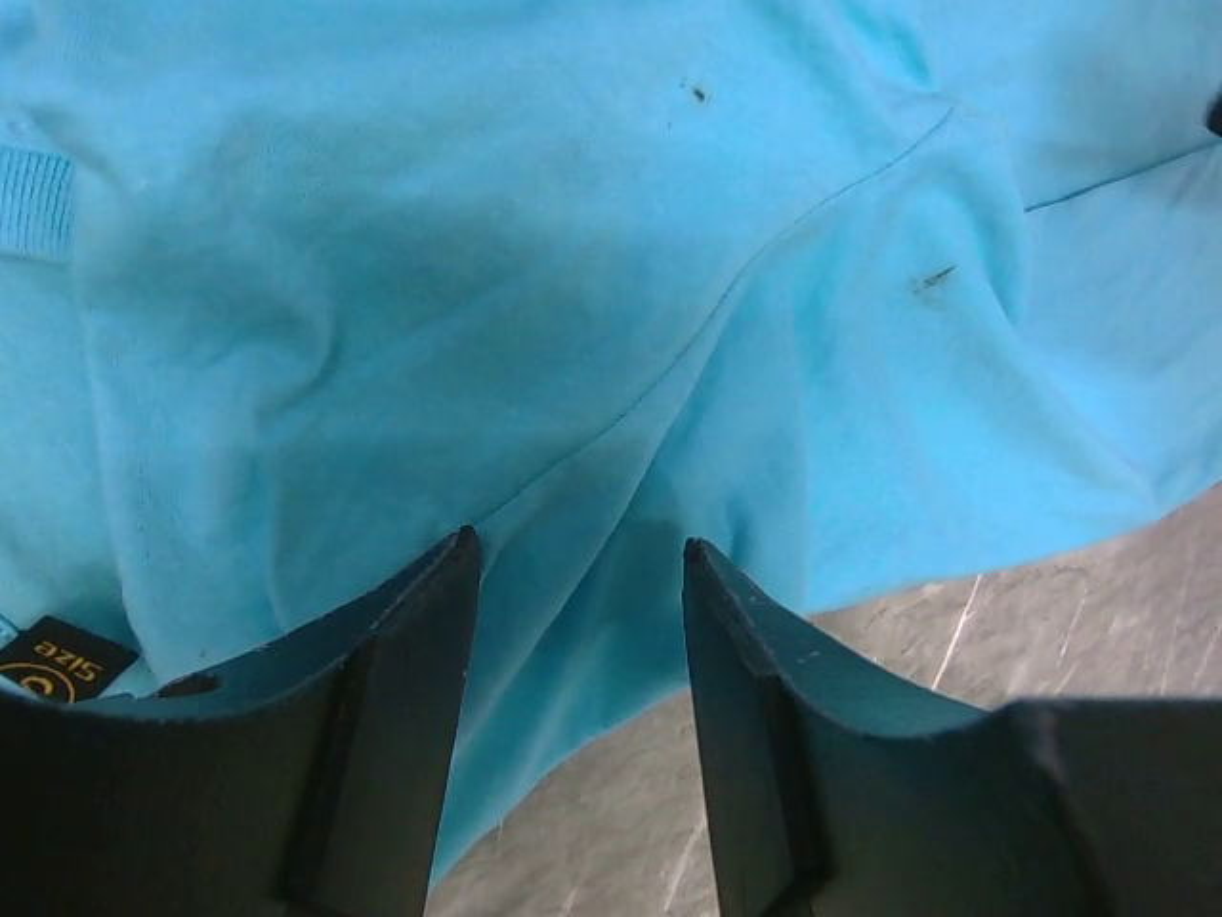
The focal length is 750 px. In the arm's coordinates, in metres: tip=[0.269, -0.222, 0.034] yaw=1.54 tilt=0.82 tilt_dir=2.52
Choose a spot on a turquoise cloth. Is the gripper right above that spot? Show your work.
Turquoise cloth: pixel (825, 287)
Where the gripper would land: (538, 527)
Gap right in the image ~ 0.081 m
Gap up in the image ~ 0.053 m
Image right, in the arm's axes = (cos(yaw), sin(yaw)) = (cos(1.54), sin(1.54)) = (0.031, 1.000)
Image up, in the arm's axes = (-sin(yaw), cos(yaw)) = (-1.000, 0.031)
Move = gap right * image right + gap up * image up = 0.081 * (0.031, 1.000) + 0.053 * (-1.000, 0.031) = (-0.050, 0.083) m
Goal = tip + move = (0.269, -0.222) + (-0.050, 0.083) = (0.219, -0.139) m
Length of the move = sqrt((-0.050)**2 + 0.083**2) = 0.097 m
Lined up (within 0.02 m)? 0.097 >= 0.02, so no
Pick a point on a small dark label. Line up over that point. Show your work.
Small dark label: pixel (58, 660)
Where the gripper would land: (538, 527)
Gap right in the image ~ -0.089 m
Gap up in the image ~ -0.011 m
Image right, in the arm's axes = (cos(yaw), sin(yaw)) = (cos(1.54), sin(1.54)) = (0.031, 1.000)
Image up, in the arm's axes = (-sin(yaw), cos(yaw)) = (-1.000, 0.031)
Move = gap right * image right + gap up * image up = -0.089 * (0.031, 1.000) + (-0.011) * (-1.000, 0.031) = (0.008, -0.089) m
Goal = tip + move = (0.269, -0.222) + (0.008, -0.089) = (0.277, -0.311) m
Length of the move = sqrt(0.008**2 + (-0.089)**2) = 0.089 m
Lined up before the move (within 0.02 m)? 0.089 >= 0.02, so no
